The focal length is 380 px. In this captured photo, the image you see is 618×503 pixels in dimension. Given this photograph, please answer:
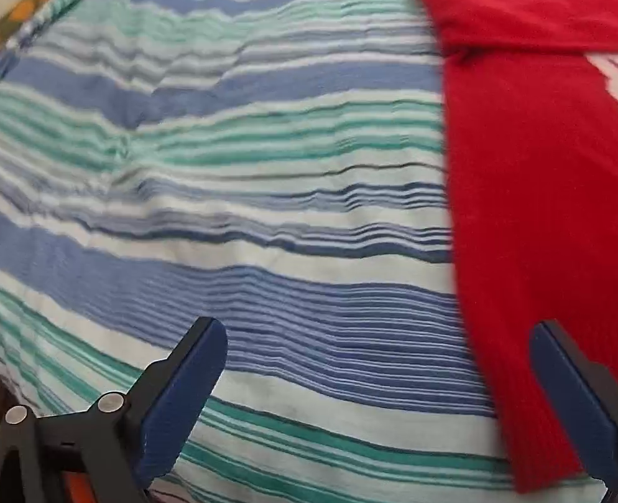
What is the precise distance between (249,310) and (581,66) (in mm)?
266

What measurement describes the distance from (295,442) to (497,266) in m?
0.107

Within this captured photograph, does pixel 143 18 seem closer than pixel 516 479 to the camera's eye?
No

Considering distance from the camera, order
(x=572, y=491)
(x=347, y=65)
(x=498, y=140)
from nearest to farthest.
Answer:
(x=572, y=491) → (x=498, y=140) → (x=347, y=65)

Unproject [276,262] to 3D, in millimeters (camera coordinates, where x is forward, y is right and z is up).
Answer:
(188, -16, -5)

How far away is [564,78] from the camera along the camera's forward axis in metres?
0.194

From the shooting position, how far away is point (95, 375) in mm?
171

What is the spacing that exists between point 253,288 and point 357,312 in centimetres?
5.0

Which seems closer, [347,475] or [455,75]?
[347,475]

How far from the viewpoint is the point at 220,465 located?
12.6 centimetres

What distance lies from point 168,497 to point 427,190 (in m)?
0.192

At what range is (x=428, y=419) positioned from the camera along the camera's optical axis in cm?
12.4

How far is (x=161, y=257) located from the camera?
0.700 feet

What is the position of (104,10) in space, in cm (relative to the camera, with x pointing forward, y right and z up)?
(41.1, -31.1, 32.3)

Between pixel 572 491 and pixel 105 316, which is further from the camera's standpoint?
pixel 105 316

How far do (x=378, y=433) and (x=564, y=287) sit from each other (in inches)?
3.66

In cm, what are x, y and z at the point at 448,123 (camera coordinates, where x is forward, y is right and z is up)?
(20.8, 8.2, 7.6)

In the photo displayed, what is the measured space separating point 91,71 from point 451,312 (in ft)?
1.534

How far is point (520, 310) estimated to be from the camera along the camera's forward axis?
13.2cm

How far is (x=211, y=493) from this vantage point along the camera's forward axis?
12.4 centimetres

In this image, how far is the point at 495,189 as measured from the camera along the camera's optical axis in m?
0.168

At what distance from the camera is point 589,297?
0.122 m

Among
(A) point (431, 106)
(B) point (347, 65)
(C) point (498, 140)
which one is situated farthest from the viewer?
(B) point (347, 65)
